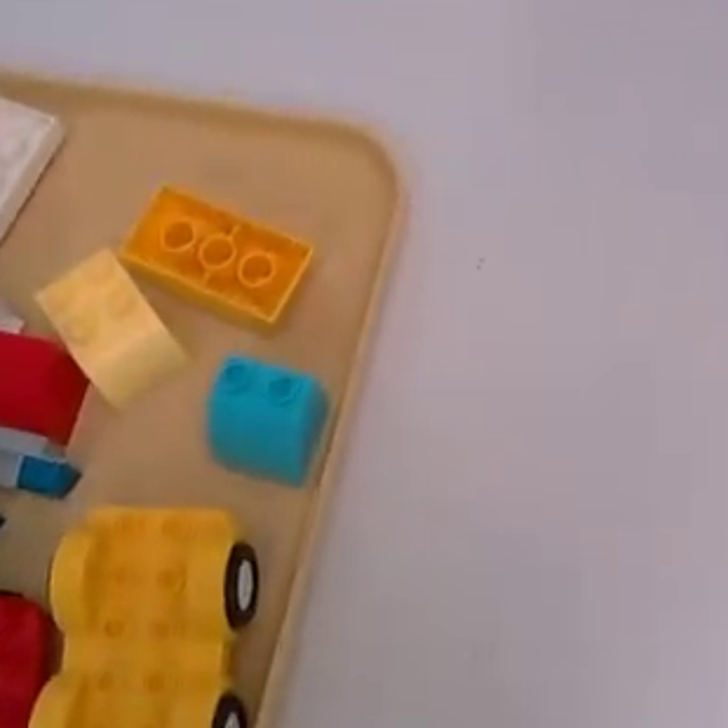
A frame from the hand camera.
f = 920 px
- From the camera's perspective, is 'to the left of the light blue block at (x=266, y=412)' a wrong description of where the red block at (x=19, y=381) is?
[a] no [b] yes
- a
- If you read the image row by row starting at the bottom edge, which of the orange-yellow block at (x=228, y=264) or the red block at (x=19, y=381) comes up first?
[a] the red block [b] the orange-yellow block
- a
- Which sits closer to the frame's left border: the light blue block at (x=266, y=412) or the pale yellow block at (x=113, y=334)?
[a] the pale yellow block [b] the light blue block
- a
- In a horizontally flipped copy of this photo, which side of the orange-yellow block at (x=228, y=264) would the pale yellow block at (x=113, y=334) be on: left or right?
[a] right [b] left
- a
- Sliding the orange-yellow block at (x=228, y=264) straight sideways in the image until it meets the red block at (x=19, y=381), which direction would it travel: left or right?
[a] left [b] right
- a
